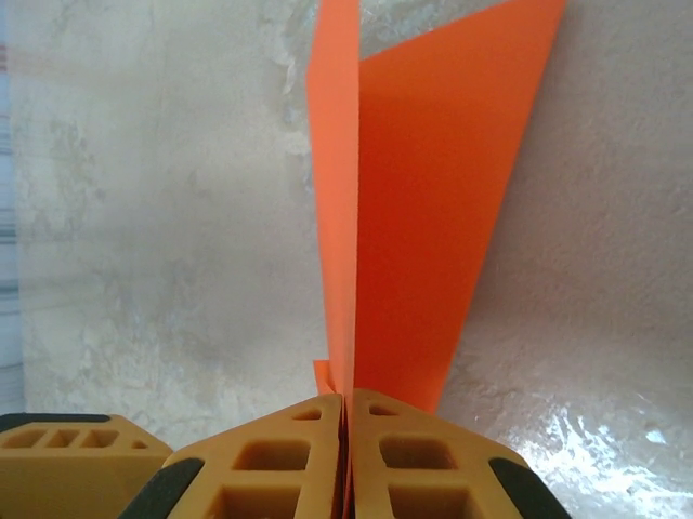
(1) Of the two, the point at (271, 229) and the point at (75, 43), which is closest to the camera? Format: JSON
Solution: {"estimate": "point at (271, 229)"}
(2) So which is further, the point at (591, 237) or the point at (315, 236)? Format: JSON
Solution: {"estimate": "point at (315, 236)"}
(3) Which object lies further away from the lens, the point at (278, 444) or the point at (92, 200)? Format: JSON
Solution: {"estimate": "point at (92, 200)"}
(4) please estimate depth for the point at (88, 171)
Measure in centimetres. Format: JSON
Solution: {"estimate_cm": 34.7}
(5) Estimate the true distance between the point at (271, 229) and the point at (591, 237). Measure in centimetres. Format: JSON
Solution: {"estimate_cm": 13.1}
